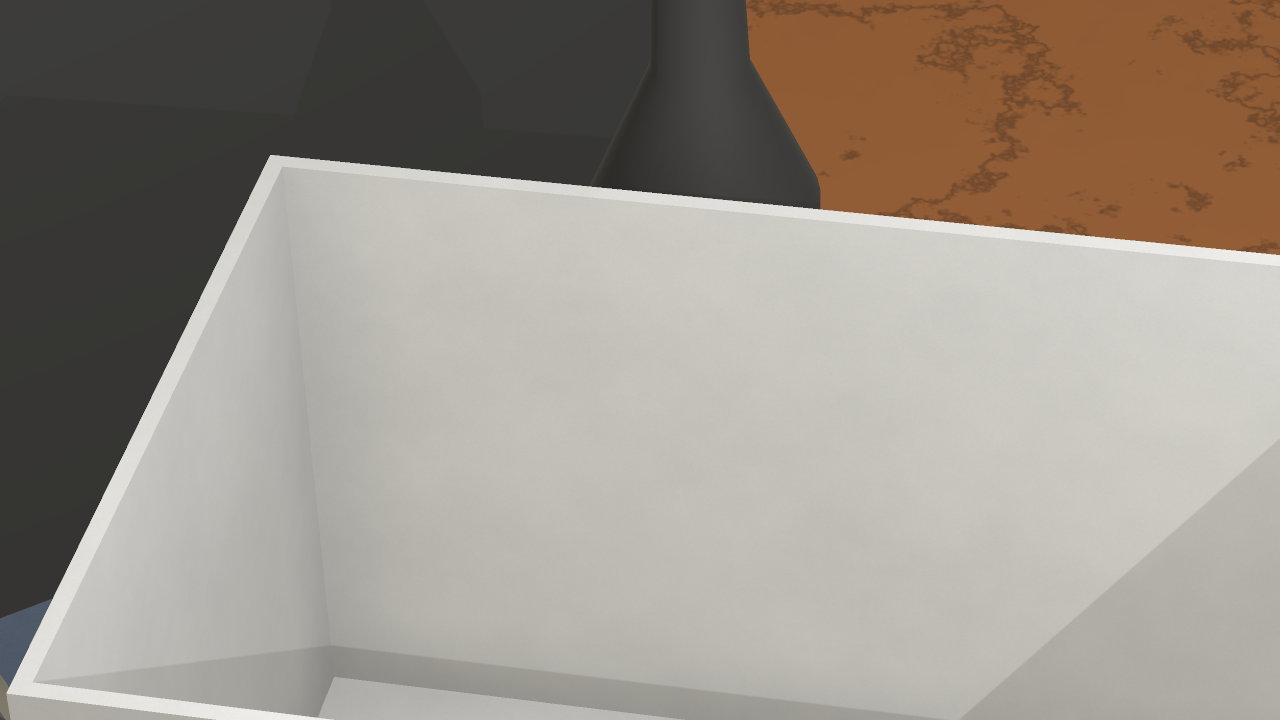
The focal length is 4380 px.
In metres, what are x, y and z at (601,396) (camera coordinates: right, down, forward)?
(-0.012, 0.012, 1.420)

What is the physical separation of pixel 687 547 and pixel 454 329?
0.362ft

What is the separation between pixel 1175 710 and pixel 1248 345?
15.5cm

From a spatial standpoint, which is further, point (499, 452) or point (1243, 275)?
point (499, 452)

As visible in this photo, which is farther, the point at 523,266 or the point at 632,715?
the point at 632,715

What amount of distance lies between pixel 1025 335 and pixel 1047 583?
0.331 feet

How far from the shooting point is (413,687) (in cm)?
151.7

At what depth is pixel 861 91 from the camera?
128.04 inches

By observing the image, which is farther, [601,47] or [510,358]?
[601,47]

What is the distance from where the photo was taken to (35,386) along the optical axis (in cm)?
183.7

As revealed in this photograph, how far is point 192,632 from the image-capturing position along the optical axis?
134.6 centimetres

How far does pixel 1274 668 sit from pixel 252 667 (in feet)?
1.092

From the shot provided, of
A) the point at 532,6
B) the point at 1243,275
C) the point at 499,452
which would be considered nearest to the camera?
the point at 1243,275

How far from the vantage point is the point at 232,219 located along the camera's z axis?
6.050 ft

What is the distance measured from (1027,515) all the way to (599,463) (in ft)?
0.465

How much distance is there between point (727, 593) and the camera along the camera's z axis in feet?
4.791

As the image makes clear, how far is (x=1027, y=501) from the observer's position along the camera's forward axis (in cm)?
140.9

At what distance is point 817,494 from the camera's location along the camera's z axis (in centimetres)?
142.6

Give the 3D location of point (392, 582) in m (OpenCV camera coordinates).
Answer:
(-0.084, 0.076, 1.490)

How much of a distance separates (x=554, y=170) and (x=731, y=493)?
50.9cm

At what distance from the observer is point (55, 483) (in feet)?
6.139

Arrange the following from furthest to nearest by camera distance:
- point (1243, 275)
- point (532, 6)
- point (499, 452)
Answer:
1. point (532, 6)
2. point (499, 452)
3. point (1243, 275)

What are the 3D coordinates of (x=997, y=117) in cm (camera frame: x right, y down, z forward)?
(26.3, -17.8, 321.9)
